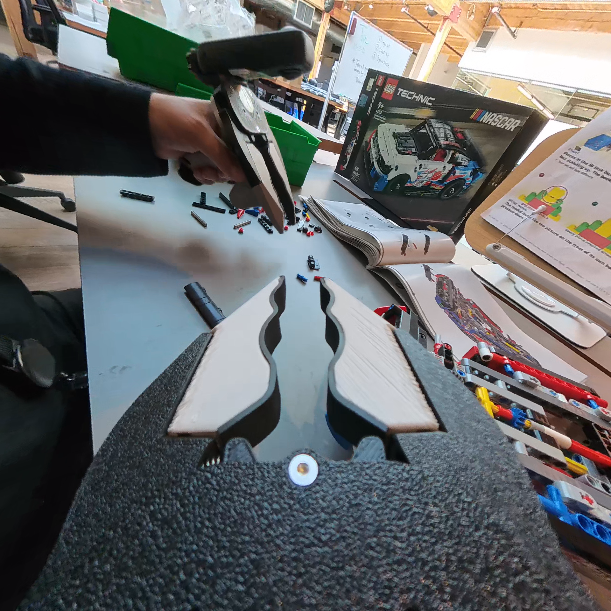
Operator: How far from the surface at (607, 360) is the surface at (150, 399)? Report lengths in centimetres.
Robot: 62.6
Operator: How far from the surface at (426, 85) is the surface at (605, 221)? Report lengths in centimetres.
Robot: 44.2
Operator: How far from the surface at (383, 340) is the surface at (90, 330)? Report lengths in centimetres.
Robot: 21.7
